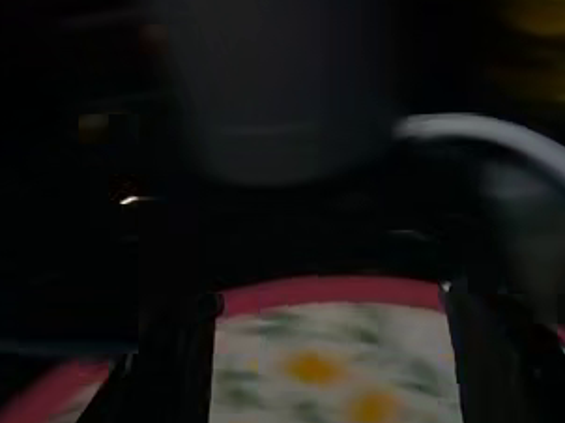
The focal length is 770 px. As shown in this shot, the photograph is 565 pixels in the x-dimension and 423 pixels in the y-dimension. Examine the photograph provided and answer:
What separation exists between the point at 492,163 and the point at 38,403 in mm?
221

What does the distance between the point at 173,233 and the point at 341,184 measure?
7.5 cm

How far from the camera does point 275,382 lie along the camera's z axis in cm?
22.8

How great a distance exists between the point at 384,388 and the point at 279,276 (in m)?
0.075

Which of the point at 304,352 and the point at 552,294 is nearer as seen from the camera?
the point at 304,352

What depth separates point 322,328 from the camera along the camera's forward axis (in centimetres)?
23.9

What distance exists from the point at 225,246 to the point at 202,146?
0.199ft

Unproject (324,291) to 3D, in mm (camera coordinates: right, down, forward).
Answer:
(14, 26, 248)

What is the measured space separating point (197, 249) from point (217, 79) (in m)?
0.070

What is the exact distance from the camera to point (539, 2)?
13.91 inches

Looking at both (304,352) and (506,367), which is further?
(304,352)

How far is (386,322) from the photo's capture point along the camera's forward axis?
0.776 ft

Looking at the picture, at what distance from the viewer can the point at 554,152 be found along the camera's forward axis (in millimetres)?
337

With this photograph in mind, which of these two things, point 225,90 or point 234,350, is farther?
point 225,90

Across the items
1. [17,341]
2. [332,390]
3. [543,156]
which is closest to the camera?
[332,390]

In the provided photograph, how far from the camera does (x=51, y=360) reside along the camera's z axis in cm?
26.4

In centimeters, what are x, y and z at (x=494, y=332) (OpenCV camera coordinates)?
(2.6, 1.5, 9.3)

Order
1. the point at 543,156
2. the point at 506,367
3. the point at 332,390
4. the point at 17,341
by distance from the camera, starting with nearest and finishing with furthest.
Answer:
the point at 506,367 < the point at 332,390 < the point at 17,341 < the point at 543,156

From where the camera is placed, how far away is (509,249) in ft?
0.991

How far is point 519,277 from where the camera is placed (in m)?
0.294

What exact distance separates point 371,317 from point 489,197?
10.2 centimetres

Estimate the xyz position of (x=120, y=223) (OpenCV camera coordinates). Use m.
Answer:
(-0.069, 0.005, 0.326)

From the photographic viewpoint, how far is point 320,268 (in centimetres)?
28.6
